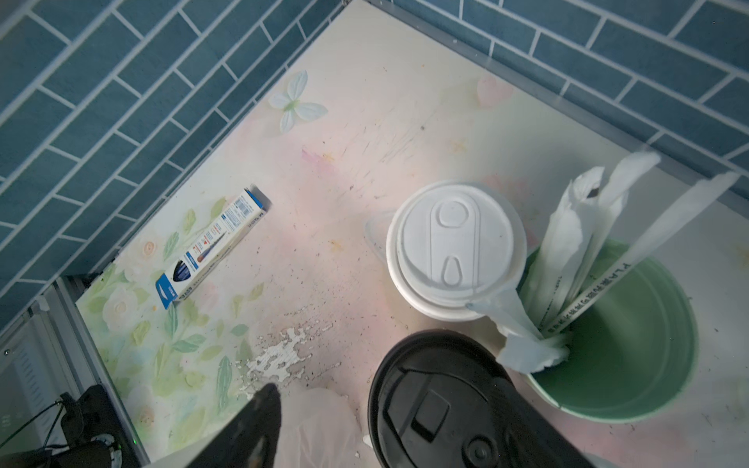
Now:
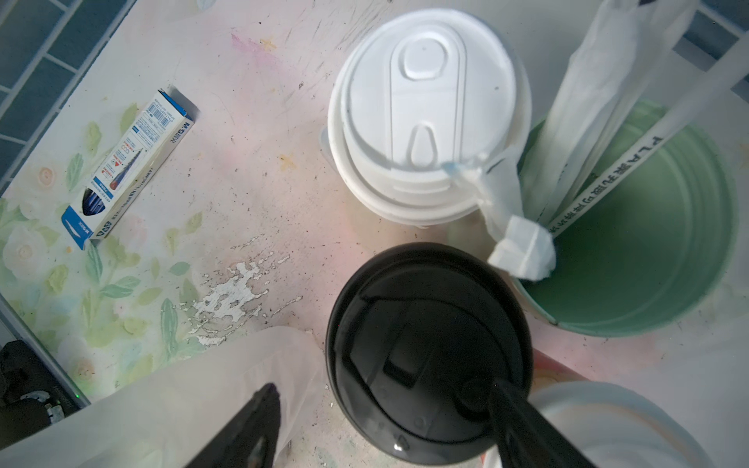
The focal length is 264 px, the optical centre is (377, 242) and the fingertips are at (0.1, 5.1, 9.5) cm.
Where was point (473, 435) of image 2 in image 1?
out of view
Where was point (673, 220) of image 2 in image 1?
[655, 325]
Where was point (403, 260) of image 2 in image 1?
[430, 342]
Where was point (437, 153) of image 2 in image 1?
[461, 276]
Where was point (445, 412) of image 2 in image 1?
[456, 464]
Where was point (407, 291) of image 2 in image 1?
[431, 366]
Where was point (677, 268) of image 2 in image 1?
[663, 366]
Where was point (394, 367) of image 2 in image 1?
[419, 424]
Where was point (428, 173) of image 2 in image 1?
[456, 291]
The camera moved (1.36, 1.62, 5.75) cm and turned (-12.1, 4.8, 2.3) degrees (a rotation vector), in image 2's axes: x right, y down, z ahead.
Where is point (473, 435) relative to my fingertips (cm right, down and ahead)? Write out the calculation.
Same point in image 1: out of view, so can't triangulate
Depth ≈ 10.1 cm
Right of the camera ≈ 3.6 cm
Down from the camera ≈ 6.9 cm
From the fingertips = (right, down, depth) − fingertips = (3.6, 6.9, 10.1) − (0.1, 5.1, 9.5) = (3.5, 1.8, 0.6) cm
Would the fingertips close on that exact spot? no
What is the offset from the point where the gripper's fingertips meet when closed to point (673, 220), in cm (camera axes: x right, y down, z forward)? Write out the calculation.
Same point in image 1: (655, 325)
Lens distortion: small
Corrected for the turn = (655, 325) rotated by (12.1, -4.8, -2.3) degrees = (605, 253)
Parallax in x = 605 − 673 = -68 px
Pixels from centre = 605 − 377 = 228 px
Depth = (focal length × move right − pixels from centre × move ahead) ÷ parallax = (264 × 1.36 − 228 × 5.75) ÷ (-68) = (359.04 − 1311) ÷ (-68) = -951.96 ÷ (-68) = 14.0 cm
Right of the camera = (x − centre x) × depth ÷ focal length = (673 − 377) × 14.0 ÷ 264 = 15.7 cm
Down from the camera = (y − centre y) × depth ÷ focal length = (220 − 242) × 14.0 ÷ 264 = -1.2 cm
From the fingertips = (right, down, depth) − fingertips = (15.7, -1.2, 14.0) − (0.1, 5.1, 9.5) = (15.6, -6.3, 4.5) cm
Would the fingertips close on that exact spot? no
